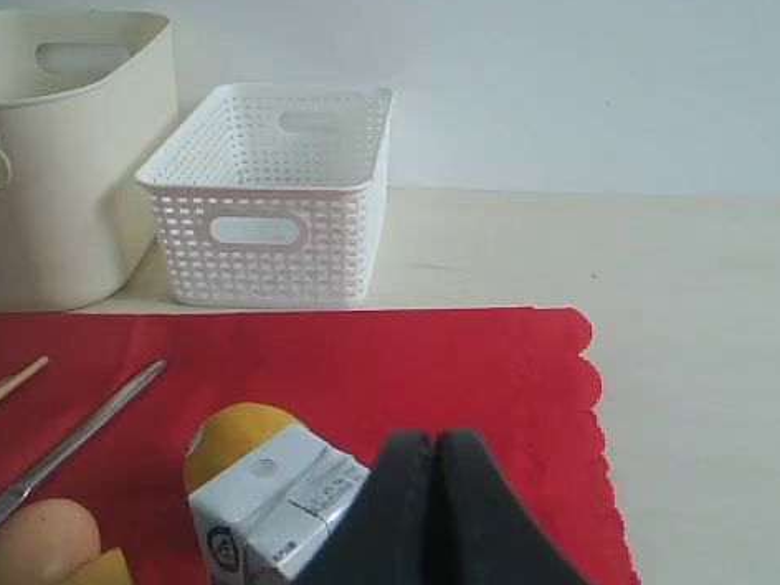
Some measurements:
Would a small rightward step of the gripper, as seen by the wrist camera, shrink its side-to-side gap to the egg at (52, 536)?
no
If the photo were rotated 90 degrees clockwise, would the egg at (52, 536) appear below or above the lemon at (242, 427)?
above
